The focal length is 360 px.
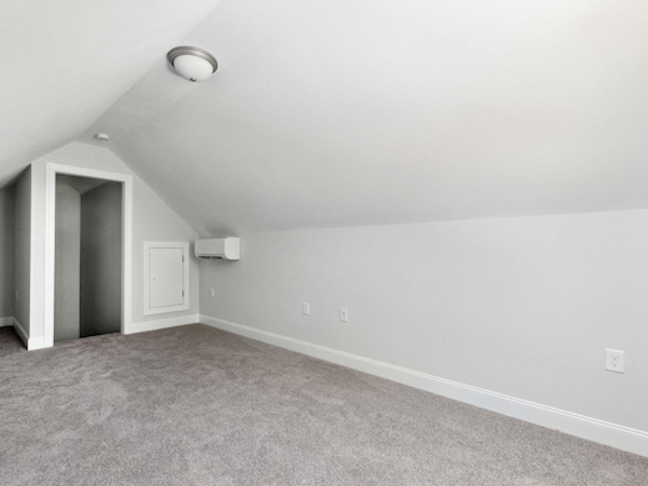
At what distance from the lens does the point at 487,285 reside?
8.25ft

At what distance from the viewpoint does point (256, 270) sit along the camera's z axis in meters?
4.25

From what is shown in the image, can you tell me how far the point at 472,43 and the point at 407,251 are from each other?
5.27 feet

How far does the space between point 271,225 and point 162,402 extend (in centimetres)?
207

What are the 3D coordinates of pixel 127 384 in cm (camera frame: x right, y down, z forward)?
(-156, 112, 274)

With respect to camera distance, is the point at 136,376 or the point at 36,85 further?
the point at 136,376

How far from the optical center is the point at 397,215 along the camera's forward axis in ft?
9.55

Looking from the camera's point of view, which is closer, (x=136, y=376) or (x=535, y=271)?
(x=535, y=271)

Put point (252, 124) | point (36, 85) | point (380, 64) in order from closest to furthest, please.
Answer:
point (36, 85) < point (380, 64) < point (252, 124)

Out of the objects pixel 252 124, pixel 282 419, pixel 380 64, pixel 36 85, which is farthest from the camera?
pixel 252 124

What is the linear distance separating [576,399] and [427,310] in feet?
3.29

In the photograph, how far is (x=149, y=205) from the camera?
459 cm

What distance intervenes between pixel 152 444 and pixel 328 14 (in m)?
2.36

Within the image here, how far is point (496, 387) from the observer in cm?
246

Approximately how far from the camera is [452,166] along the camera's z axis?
2300 mm

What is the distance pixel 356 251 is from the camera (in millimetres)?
3277

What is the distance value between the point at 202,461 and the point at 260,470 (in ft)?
1.00

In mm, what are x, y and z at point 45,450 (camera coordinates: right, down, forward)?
(-1465, 1091, 1781)

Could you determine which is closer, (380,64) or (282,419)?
(380,64)

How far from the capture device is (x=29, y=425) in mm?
2032

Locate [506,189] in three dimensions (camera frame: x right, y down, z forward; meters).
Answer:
(1.10, -0.32, 2.27)

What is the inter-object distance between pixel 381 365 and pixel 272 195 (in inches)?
70.8

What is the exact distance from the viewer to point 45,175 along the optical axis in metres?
3.72
